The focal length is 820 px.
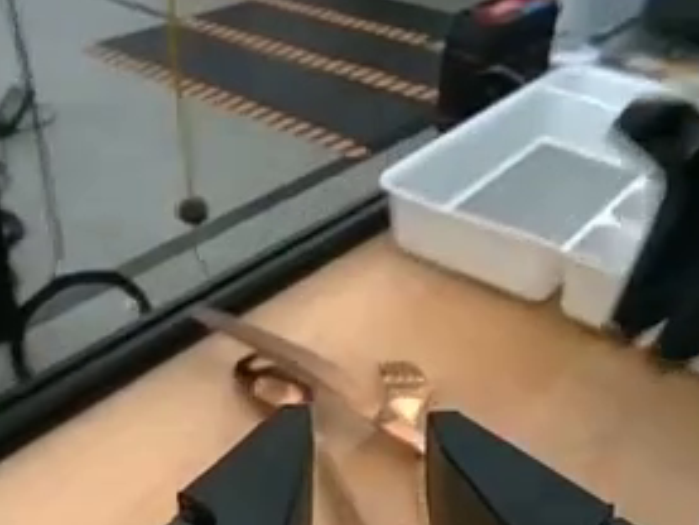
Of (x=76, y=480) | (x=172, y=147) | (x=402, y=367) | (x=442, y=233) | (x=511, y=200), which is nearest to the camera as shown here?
(x=76, y=480)

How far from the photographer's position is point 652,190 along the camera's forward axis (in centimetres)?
53.4

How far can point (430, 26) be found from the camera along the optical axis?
3.65 m

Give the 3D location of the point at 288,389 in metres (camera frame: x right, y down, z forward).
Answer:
(-0.031, 0.064, 0.403)

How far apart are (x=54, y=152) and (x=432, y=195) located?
220.0cm

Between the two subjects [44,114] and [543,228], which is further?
[44,114]

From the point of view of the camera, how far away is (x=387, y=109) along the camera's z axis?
285.3cm

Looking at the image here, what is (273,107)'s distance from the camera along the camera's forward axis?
9.254ft

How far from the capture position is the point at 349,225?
529mm

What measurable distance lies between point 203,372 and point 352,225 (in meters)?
0.16

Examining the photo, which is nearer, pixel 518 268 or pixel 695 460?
pixel 695 460

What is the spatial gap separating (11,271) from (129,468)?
4.518 feet

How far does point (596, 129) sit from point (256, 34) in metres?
3.03

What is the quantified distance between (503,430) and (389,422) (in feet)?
0.18

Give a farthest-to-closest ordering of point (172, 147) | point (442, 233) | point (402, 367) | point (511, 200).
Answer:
point (172, 147)
point (511, 200)
point (442, 233)
point (402, 367)

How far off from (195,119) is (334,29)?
108.4 centimetres

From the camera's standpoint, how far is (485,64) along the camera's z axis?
2.52 metres

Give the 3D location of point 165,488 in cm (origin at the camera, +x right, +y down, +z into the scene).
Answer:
(-8.2, 10.0, 35.4)

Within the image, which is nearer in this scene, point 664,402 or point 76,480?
point 76,480

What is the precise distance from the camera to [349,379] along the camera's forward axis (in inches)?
16.69

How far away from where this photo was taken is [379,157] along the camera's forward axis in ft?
8.26

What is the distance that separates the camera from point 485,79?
2.54m

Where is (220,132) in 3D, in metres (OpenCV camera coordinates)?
(-0.420, -0.417, 2.661)
